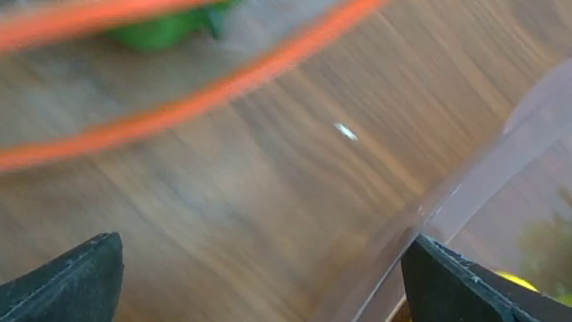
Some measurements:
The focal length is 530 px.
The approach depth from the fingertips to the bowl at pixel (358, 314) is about 2.5 cm.
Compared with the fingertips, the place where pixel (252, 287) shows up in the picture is lower.
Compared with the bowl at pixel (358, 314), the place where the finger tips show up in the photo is higher.
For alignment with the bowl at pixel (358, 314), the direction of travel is right.
